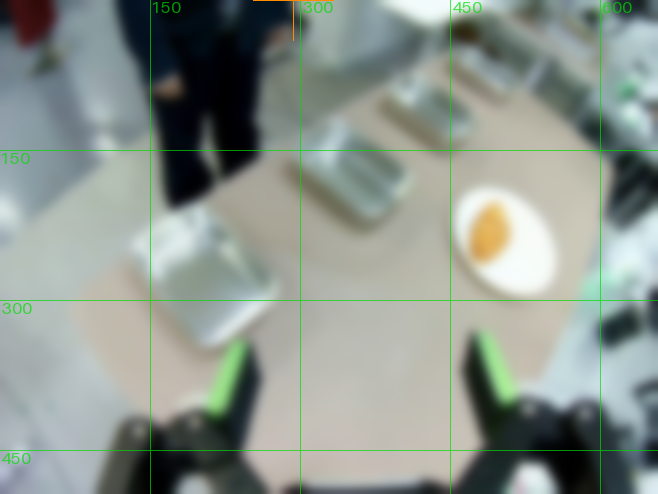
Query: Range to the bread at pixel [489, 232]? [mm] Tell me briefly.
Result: Approximately 577 mm.
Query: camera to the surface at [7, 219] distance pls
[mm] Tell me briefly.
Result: Depth: 1347 mm.
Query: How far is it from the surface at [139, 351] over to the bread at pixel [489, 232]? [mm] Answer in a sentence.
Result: The distance is about 558 mm.
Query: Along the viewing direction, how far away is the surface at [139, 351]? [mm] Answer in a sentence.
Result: I'd say 435 mm.
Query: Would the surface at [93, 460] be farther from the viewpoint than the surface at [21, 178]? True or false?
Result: false
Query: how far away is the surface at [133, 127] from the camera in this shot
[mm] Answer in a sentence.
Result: It's roughly 1732 mm from the lens.
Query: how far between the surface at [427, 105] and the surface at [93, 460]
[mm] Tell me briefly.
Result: About 1514 mm, straight-line.
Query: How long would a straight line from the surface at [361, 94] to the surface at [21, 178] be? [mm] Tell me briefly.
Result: Looks like 2022 mm.
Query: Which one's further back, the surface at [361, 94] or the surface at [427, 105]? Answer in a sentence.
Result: My answer is the surface at [361, 94].
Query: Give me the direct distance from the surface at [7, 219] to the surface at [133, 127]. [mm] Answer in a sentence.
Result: It's about 838 mm.
